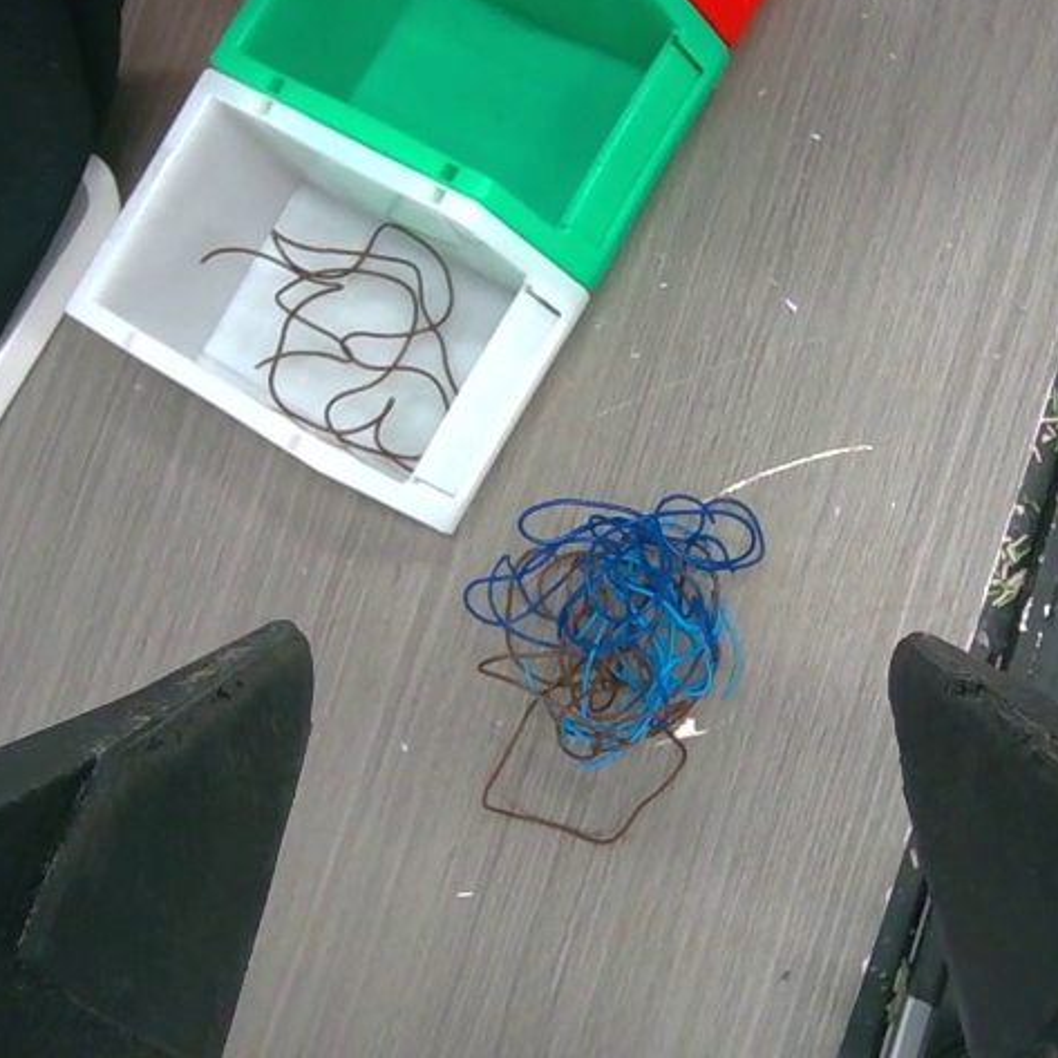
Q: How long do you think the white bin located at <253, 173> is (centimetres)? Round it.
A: 19 cm
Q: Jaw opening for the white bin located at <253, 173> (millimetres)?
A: 119 mm
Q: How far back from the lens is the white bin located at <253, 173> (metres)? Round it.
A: 0.44 m
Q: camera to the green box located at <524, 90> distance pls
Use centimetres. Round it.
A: 46 cm
